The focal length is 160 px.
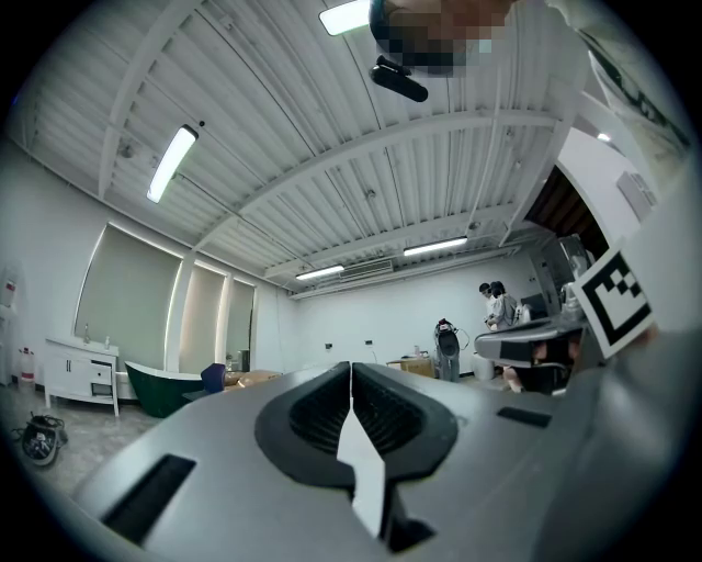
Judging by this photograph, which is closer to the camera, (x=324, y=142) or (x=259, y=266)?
(x=324, y=142)

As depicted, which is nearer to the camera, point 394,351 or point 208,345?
point 208,345

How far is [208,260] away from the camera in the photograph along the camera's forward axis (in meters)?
2.911

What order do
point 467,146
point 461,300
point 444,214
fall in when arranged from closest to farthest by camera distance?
point 467,146 < point 444,214 < point 461,300

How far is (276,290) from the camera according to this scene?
15.434 ft

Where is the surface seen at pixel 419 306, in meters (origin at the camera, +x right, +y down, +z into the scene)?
(1.763, 0.667, 3.986)

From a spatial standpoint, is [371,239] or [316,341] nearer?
[371,239]

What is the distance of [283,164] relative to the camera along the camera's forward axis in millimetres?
1608

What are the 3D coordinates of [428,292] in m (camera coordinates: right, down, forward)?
(2.012, 0.309, 4.012)

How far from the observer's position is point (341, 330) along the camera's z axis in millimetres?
4532

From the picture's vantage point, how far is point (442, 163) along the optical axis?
168.8 cm

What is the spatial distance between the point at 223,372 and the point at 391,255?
3778 mm

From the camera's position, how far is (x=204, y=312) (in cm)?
272.3

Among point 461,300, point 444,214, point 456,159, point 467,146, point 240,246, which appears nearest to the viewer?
point 467,146

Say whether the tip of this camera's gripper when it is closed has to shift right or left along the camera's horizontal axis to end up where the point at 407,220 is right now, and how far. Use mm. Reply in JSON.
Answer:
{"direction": "right", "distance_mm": 1009}

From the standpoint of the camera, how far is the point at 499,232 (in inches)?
118.40

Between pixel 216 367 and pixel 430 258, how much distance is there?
5.042 meters

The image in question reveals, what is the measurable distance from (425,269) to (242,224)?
3.952 metres

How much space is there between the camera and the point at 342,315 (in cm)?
467.8

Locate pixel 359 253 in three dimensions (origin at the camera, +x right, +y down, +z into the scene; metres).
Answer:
(0.212, -0.619, 3.687)

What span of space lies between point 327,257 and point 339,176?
5.706ft

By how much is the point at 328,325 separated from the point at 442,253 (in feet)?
12.235

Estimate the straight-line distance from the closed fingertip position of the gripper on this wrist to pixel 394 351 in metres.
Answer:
4.266

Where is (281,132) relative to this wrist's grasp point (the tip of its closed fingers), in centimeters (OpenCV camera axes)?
(-69.1, -153.7, 114.9)

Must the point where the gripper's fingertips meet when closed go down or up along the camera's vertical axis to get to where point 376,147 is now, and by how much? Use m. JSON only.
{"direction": "up", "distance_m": 1.346}

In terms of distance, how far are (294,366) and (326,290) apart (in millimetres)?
2482

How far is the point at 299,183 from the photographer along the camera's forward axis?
6.283 feet
